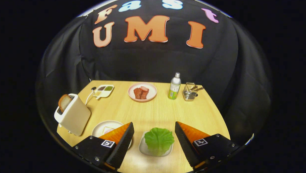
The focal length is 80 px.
Of the two, the round white plate seen at x=102, y=127 and the spot at x=133, y=59, which is closest to the camera?
[A] the spot at x=133, y=59
[B] the round white plate seen at x=102, y=127
B
Straight-line distance, the spot at x=133, y=59 to the round white plate seen at x=102, y=127?
[A] 0.638 metres
[B] 0.383 metres
A
Please report the distance between the lens and the spot at x=176, y=103.
[A] 0.234 metres
[B] 0.498 metres
B
Which lies at a shorter distance from the camera: the spot at x=198, y=58 or the spot at x=217, y=89?
[A] the spot at x=217, y=89
[B] the spot at x=198, y=58
B
Can you estimate how far the spot at x=154, y=35 is from the spot at x=100, y=52?
[A] 0.185 metres
[B] 0.335 metres
[C] 0.606 metres
C
Give me the range from the camera to the spot at x=180, y=135.
[A] 0.030 metres
[B] 0.055 metres
[C] 0.016 metres
[D] 0.103 metres
D
